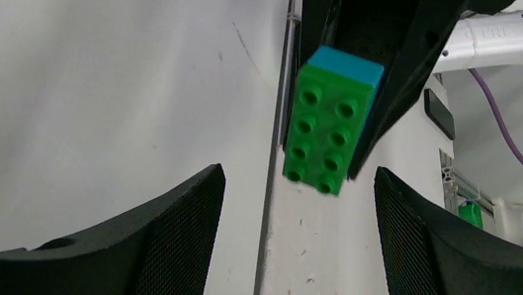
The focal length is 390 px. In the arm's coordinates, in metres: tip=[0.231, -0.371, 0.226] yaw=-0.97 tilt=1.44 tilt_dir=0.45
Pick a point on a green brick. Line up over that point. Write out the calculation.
Green brick: pixel (330, 105)
Going straight down, the gripper lands at: (80, 241)
Error right in the picture ≈ 0.009 m
Error up in the picture ≈ 0.031 m
Picture right, in the arm's axes = (cos(yaw), sin(yaw)) = (cos(-0.97), sin(-0.97)) = (0.565, -0.825)
Picture up, in the arm's axes = (-sin(yaw), cos(yaw)) = (0.825, 0.565)
Move = error right * picture right + error up * picture up = 0.009 * (0.565, -0.825) + 0.031 * (0.825, 0.565) = (0.031, 0.010) m
New position = tip + move = (0.231, -0.371) + (0.031, 0.010) = (0.262, -0.361) m
Length of the move = sqrt(0.031^2 + 0.010^2) = 0.033 m
Lined up before the move (within 0.02 m)? 0.033 >= 0.02, so no
